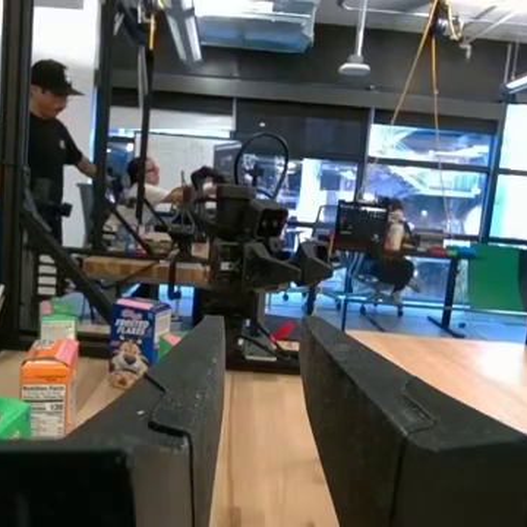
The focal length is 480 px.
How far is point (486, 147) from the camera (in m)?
4.574
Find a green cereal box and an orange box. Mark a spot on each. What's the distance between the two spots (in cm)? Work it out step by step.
Green cereal box: pixel (59, 314), depth ≈ 57.2 cm
Orange box: pixel (49, 366), depth ≈ 41.3 cm
Offset across the image ≈ 5.5 cm
Depth offset = 57.2 - 41.3 = 15.9 cm
Straight-line distance = sqrt(offset across the image^2 + depth offset^2) = sqrt(5.5^2 + 15.9^2) = 16.8 cm
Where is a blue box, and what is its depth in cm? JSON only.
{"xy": [139, 327], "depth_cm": 64.4}
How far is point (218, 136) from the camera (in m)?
4.638
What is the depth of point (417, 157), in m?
4.612
